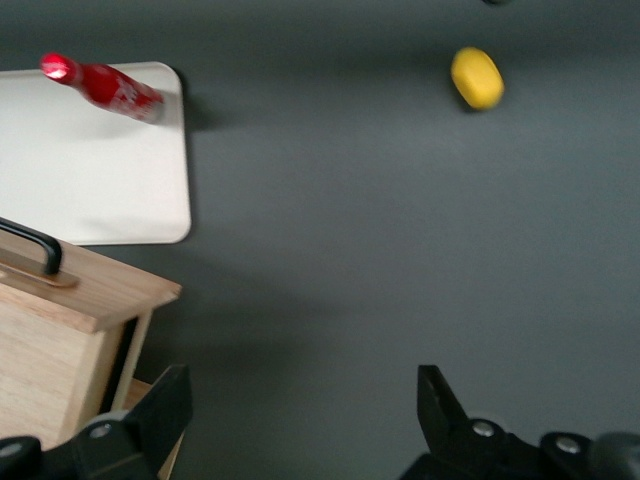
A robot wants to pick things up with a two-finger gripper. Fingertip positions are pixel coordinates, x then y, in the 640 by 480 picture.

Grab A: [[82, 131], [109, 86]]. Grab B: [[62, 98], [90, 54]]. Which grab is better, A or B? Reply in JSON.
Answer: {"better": "B", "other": "misses"}

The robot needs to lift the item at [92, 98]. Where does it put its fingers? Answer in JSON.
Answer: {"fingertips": [[66, 99], [89, 54]]}

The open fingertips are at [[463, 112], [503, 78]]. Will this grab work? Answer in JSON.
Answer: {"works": true}

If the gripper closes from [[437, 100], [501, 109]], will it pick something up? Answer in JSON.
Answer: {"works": false, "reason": "slips"}

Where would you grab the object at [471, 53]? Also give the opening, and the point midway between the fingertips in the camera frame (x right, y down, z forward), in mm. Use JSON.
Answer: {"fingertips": [[442, 74], [506, 83]], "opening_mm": 89, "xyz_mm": [209, -225, 534]}

